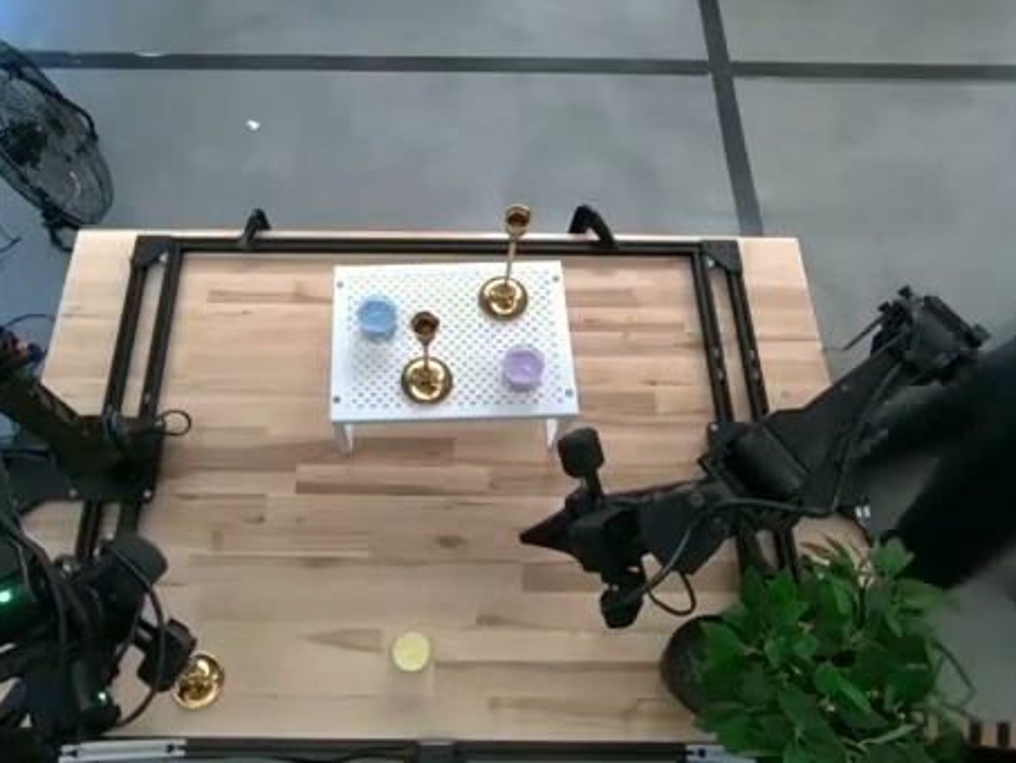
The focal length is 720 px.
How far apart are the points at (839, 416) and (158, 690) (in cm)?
66.5
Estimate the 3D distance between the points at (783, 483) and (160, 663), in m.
0.586
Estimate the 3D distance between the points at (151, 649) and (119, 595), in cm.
6.0
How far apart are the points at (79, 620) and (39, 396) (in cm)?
29.3
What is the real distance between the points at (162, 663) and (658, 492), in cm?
49.2
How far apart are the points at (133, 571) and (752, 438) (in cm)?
58.5
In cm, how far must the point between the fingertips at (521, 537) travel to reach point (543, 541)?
2.9
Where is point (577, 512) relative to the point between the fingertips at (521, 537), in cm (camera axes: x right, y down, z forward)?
4.7, -3.6, -5.1
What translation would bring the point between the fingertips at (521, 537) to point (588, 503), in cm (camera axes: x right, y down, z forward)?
5.5, -4.7, -5.9
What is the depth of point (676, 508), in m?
0.568
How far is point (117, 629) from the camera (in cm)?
67.6
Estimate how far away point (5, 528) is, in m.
0.571
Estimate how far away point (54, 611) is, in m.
0.558
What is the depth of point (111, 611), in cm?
66.1
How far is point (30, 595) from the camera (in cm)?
54.0
